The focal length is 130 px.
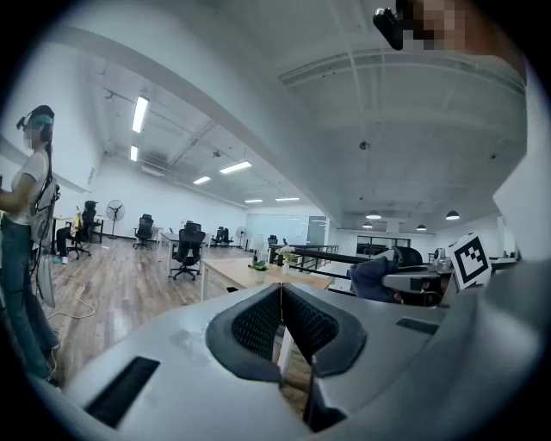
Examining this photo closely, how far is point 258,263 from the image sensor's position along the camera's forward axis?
1.039 meters

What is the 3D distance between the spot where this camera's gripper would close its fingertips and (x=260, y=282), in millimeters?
983

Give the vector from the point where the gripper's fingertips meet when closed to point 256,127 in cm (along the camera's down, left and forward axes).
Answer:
(-104.3, 24.6, 111.0)

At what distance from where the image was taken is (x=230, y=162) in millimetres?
4299

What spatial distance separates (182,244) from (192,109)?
2698mm

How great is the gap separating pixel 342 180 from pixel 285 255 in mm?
4056

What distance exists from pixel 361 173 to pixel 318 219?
280.8cm

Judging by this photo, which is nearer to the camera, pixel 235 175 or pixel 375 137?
pixel 375 137

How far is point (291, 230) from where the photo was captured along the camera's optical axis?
6.165 meters

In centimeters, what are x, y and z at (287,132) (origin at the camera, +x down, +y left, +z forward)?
(-131.6, -13.1, 173.7)

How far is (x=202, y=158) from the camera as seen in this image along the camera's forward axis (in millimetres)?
4052

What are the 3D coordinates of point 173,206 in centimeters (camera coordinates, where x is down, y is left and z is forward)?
(-57.4, 438.6, 459.0)

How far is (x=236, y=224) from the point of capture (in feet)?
22.222

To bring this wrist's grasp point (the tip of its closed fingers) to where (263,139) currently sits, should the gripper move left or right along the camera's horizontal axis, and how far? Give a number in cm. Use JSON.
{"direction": "left", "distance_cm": 18.0}

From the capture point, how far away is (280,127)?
1.583 metres

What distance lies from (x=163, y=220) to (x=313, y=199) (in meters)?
5.642

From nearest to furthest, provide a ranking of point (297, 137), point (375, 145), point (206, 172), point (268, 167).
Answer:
point (297, 137) → point (375, 145) → point (268, 167) → point (206, 172)

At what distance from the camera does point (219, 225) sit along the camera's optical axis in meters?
6.264

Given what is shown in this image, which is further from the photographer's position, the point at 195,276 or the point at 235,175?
the point at 235,175

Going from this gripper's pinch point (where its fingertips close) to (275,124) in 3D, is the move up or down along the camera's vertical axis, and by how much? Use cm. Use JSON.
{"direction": "up", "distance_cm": 130.9}

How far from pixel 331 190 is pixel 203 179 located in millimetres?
4551

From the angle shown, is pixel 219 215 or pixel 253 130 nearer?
pixel 253 130

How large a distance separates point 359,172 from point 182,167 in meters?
6.721

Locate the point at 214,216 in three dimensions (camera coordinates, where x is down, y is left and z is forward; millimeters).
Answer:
(-167, 3154, 6102)

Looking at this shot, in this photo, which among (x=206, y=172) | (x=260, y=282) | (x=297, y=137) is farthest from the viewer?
(x=206, y=172)

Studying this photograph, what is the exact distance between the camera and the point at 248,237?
6.754m

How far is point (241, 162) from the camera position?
9.990ft
